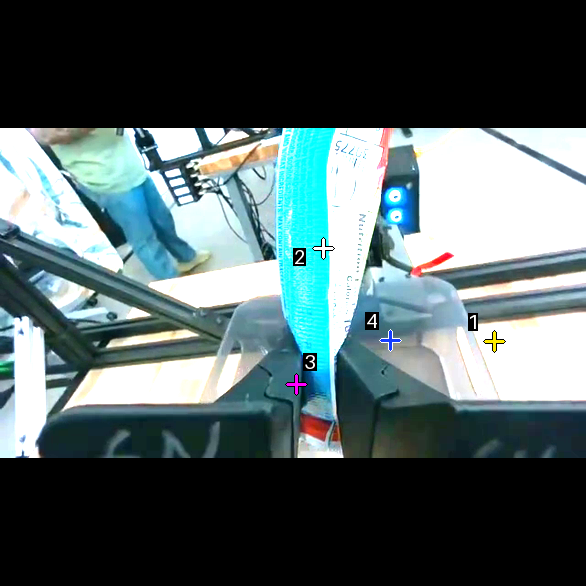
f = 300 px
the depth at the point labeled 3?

0.065 m

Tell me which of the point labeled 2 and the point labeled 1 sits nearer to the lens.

The point labeled 2

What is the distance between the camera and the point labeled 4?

0.301 m

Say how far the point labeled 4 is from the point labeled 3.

0.258 m

